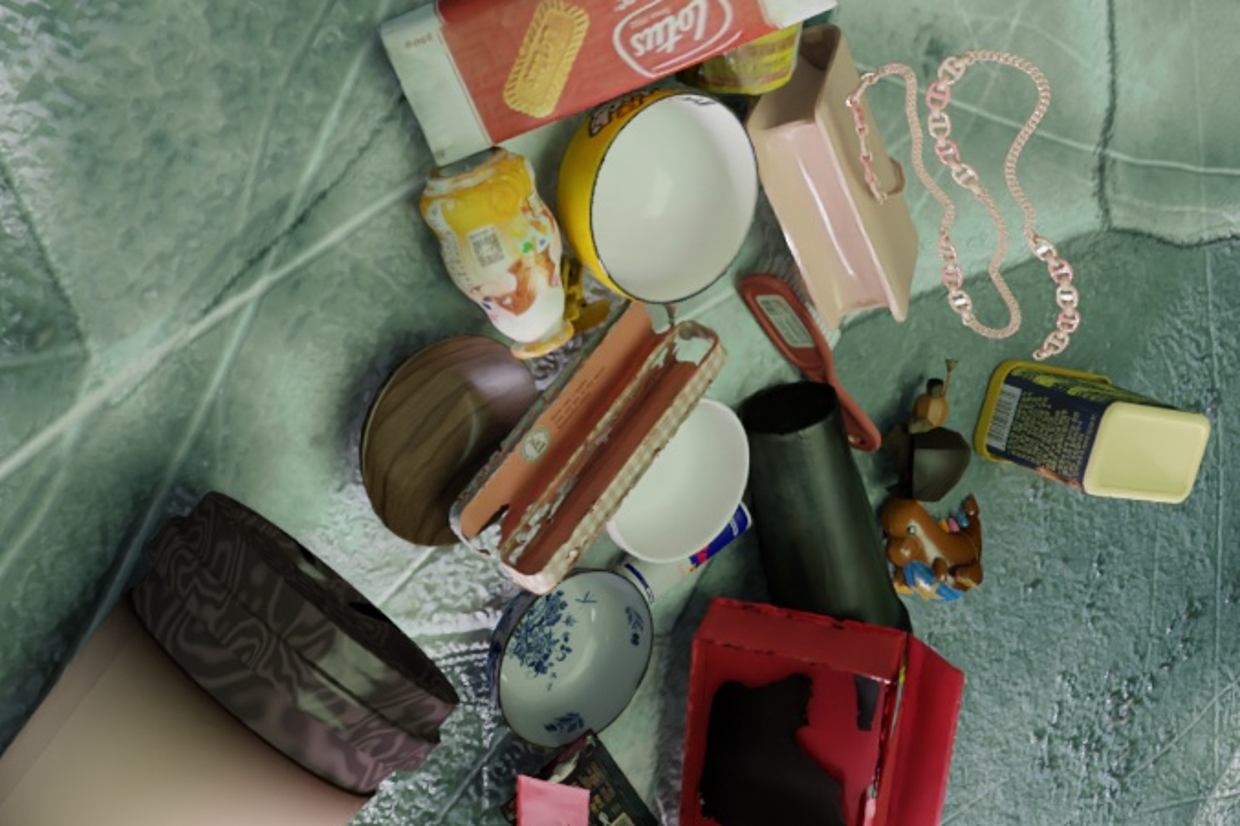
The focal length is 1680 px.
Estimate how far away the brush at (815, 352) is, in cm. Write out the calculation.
Edges: (755, 271), (871, 452)
Actual span across the line of sight ≈ 13.8 cm
Apparent span = √((871 - 755)² + (452 - 271)²) = 215 px
Distance = focal length · actual span / apparent span = 1680 · 13.8 / 215 = 107.8 cm
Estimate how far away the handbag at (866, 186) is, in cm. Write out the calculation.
Edges: (747, 119), (1044, 119)
Actual span across the line of sight ≈ 17.4 cm
Apparent span = 1044 - 747 = 297 px
Distance = focal length · actual span / apparent span = 1680 · 17.4 / 297 = 98.4 cm
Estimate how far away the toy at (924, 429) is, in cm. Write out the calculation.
Edges: (926, 380), (941, 499)
Actual span across the line of sight ≈ 8.3 cm
Apparent span = √((941 - 926)² + (499 - 380)²) = 120 px
Distance = focal length · actual span / apparent span = 1680 · 8.3 / 120 = 116.2 cm
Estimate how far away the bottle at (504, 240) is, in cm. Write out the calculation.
Edges: (460, 160), (551, 352)
Actual span across the line of sight ≈ 11.2 cm
Apparent span = √((551 - 460)² + (352 - 160)²) = 212 px
Distance = focal length · actual span / apparent span = 1680 · 11.2 / 212 = 88.8 cm
